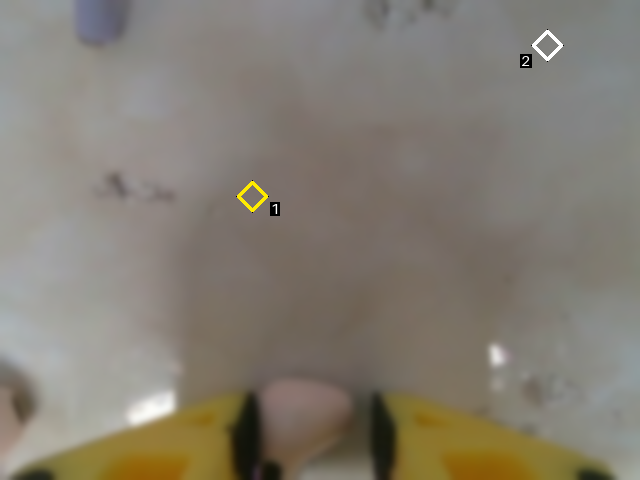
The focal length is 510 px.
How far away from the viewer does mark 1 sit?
Mark 1 sits about 9 centimeters away.

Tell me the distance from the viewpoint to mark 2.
8 centimeters, roughly.

